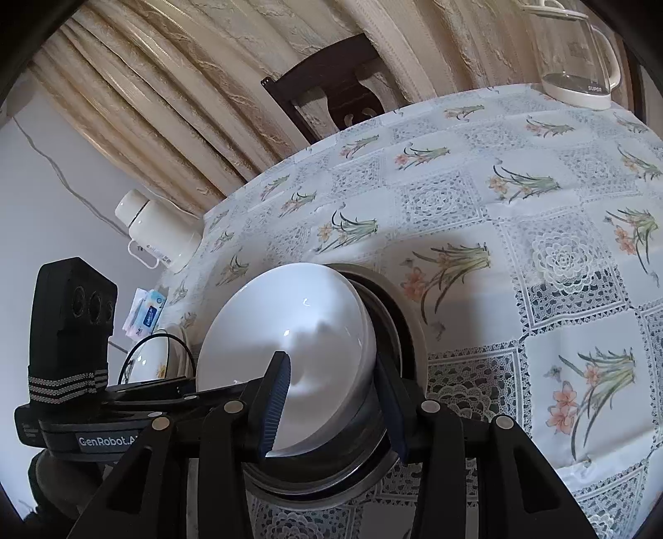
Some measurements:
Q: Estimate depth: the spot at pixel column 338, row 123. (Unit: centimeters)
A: 66.2 centimeters.
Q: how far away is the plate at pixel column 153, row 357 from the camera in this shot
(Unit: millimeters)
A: 323 millimeters.
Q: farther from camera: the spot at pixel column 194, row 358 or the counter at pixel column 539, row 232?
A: The spot at pixel column 194, row 358.
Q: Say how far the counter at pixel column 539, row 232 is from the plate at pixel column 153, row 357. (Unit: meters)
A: 0.505 meters.
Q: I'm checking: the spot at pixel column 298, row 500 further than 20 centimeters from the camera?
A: Nope.
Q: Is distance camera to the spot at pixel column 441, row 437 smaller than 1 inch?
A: Nope.
